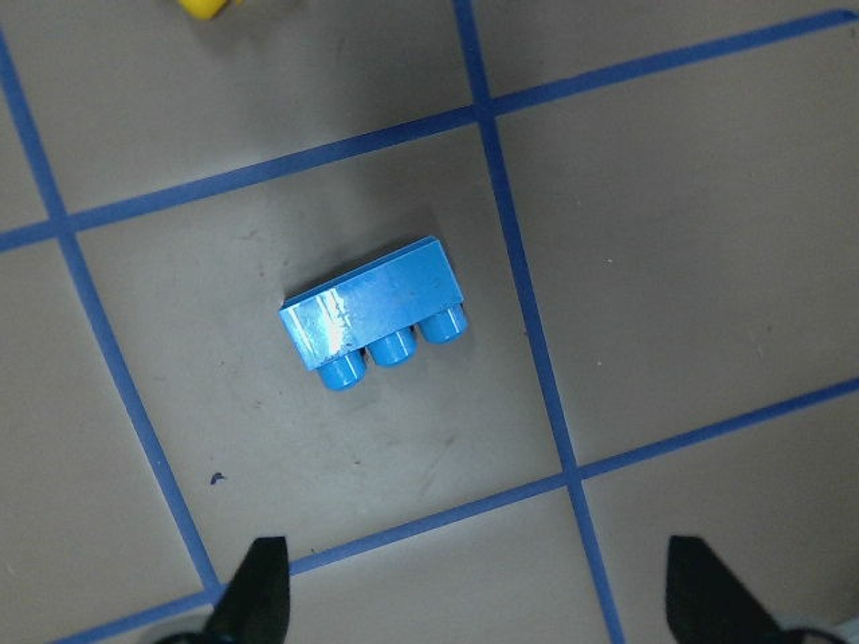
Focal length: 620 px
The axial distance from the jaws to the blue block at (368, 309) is 183 mm.
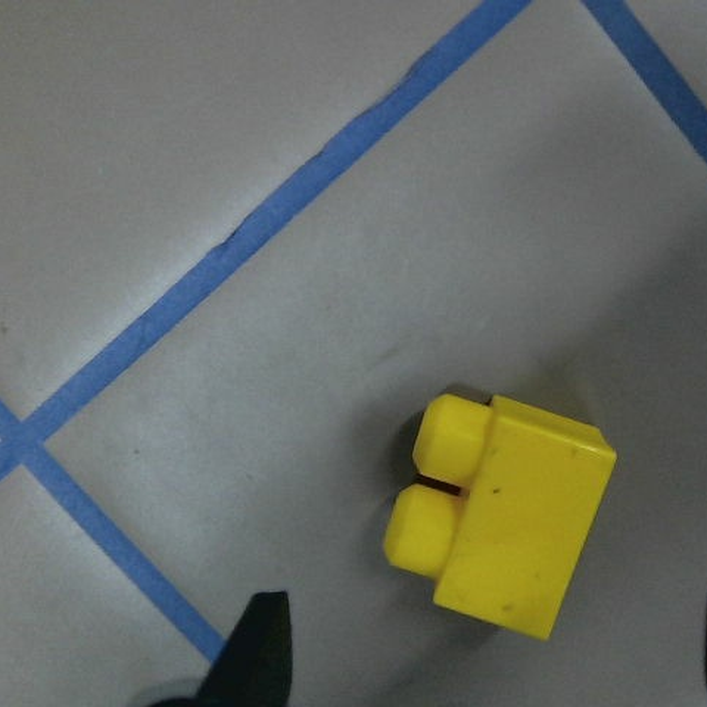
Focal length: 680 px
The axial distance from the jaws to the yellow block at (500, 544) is 43 mm.
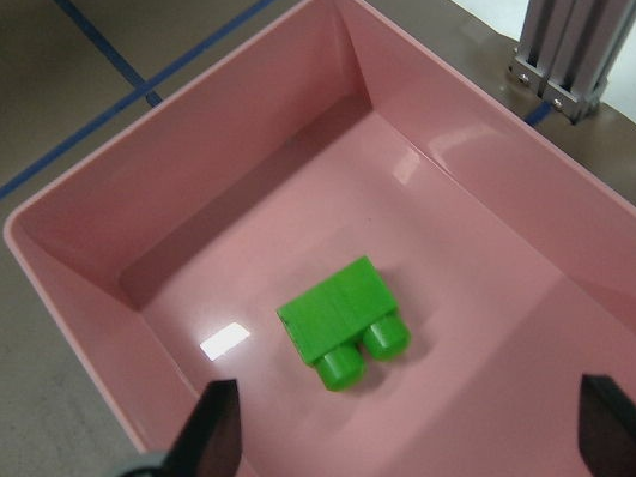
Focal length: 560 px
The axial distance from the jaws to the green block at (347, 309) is 160 mm.
